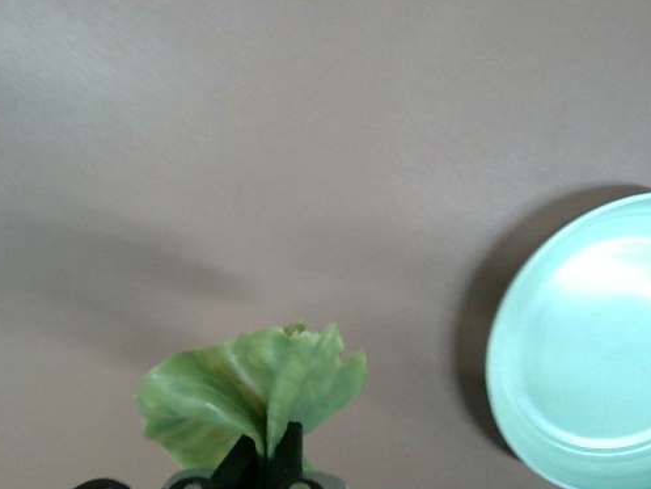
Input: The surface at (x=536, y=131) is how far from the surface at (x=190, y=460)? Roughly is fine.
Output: Straight line: 11 inches.
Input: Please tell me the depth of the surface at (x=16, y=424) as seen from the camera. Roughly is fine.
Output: The surface at (x=16, y=424) sits about 12 inches away.
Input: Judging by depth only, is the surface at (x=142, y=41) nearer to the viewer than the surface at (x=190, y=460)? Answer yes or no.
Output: No.
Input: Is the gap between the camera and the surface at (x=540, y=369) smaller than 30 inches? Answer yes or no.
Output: Yes.
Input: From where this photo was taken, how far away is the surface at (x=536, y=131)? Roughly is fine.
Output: That's 12 inches.
